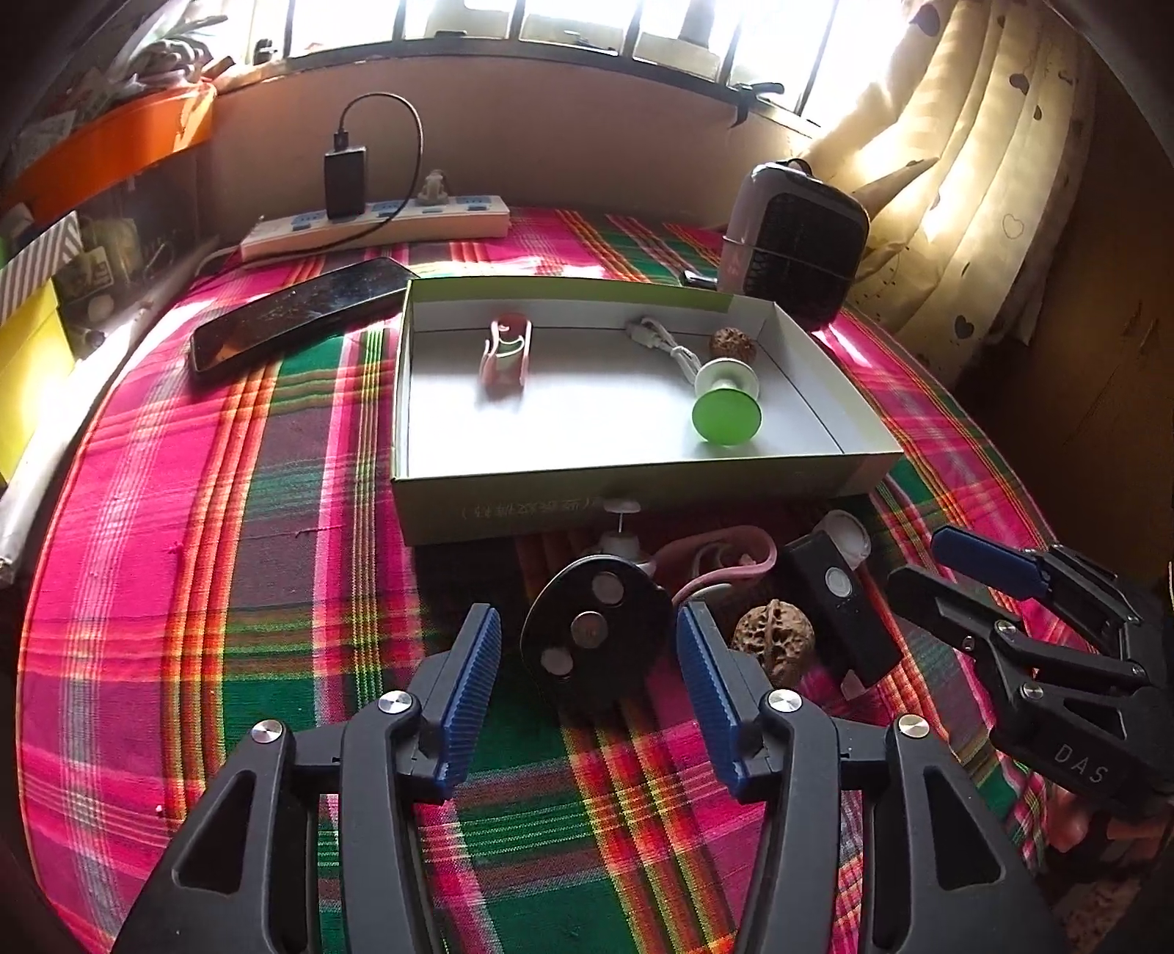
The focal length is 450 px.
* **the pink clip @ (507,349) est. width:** 2.2 cm
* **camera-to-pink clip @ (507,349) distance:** 21.6 cm
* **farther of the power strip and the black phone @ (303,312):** the power strip
